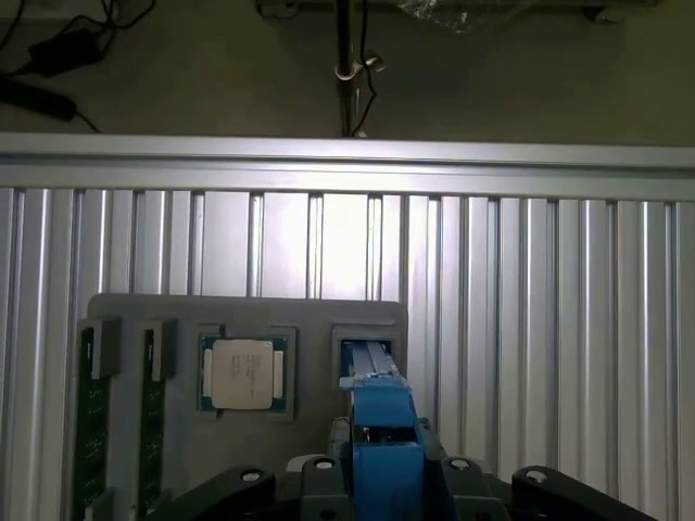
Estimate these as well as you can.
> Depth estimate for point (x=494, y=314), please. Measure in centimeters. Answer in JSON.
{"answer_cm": 28.4}
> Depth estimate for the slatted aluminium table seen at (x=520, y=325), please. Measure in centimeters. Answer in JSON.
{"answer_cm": 28.3}
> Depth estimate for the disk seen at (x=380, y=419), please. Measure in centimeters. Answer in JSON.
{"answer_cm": 11.5}
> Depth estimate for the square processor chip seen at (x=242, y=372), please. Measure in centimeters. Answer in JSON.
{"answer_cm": 25.8}
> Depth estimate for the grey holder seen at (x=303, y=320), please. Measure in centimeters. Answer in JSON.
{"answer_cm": 27.2}
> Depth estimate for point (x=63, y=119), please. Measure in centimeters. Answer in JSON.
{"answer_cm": 111.2}
